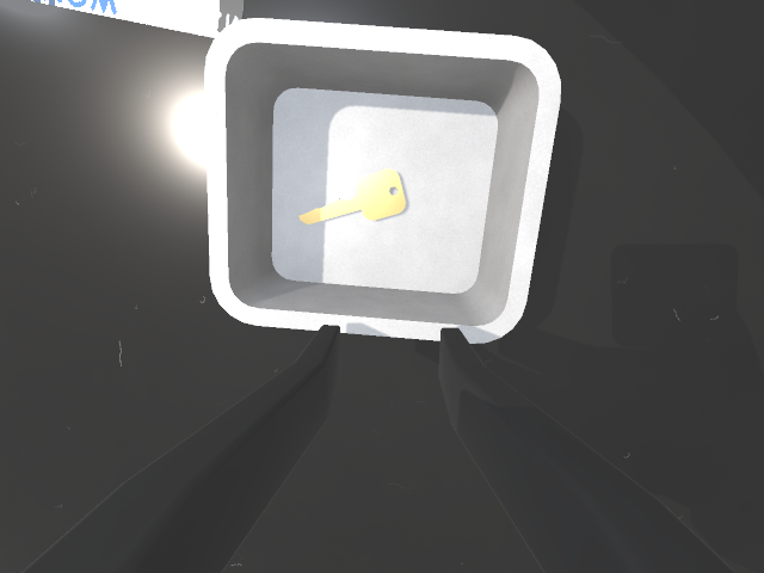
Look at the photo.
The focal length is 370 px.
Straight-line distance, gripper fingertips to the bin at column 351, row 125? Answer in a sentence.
The Euclidean distance from the gripper fingertips to the bin at column 351, row 125 is 0.108 m.
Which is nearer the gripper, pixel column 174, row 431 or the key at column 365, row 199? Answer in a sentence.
Comparing the key at column 365, row 199 with pixel column 174, row 431, the fingertips are nearer to the key at column 365, row 199.
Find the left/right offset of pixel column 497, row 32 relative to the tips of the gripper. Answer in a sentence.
Measured sideways from the fingers, the position of pixel column 497, row 32 is 0.046 m to the right.
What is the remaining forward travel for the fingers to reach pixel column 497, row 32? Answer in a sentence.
Projected onto the approach axis, the distance from the fingertips to pixel column 497, row 32 comes to 0.066 m.
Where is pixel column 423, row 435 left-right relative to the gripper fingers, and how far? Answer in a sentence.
Seen from the wrist camera, pixel column 423, row 435 is offset from the fingertips by 0.019 m to the right.
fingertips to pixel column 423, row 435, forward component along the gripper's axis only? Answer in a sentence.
Projected onto the approach axis, the distance from the fingertips to pixel column 423, row 435 comes to 0.066 m.
